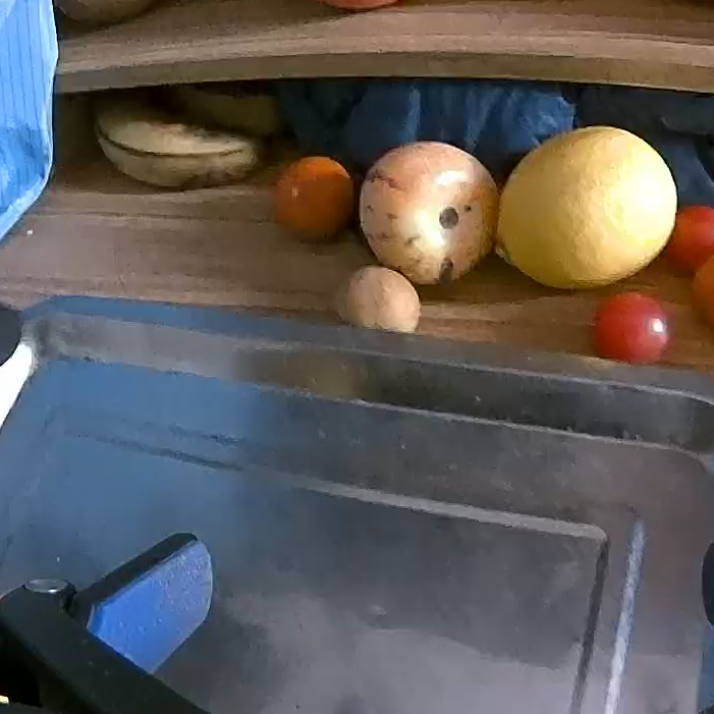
A snug case is made for the small brown fruit at (378,299) and another for the lemon at (588,206). Which case should the gripper reach for to store the lemon at (588,206), the smaller box or the bigger box?
the bigger box
Would choosing the lemon at (588,206) be an error if the request was for whichever of the lemon at (588,206) and the pale apple at (430,209) is further right in the image?
no
If a scanner swept across the photo starting from its right edge, which would it reach first, the small brown fruit at (378,299) or the lemon at (588,206)?
the lemon
